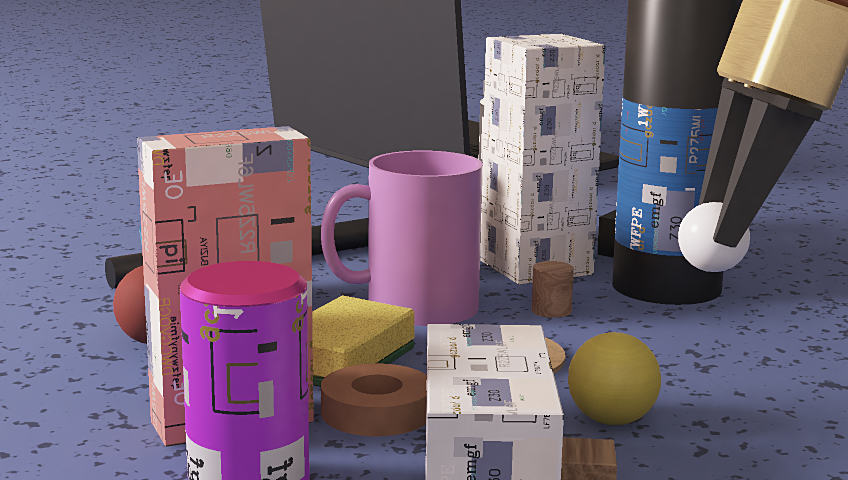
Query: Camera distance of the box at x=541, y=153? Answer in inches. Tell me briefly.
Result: From the lens, the box at x=541, y=153 is about 41.2 in away.
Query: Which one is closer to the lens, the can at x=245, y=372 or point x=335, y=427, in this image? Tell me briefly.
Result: Of the can at x=245, y=372 and point x=335, y=427, the shallower in depth is the can at x=245, y=372.
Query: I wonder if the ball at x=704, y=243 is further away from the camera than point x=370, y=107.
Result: no
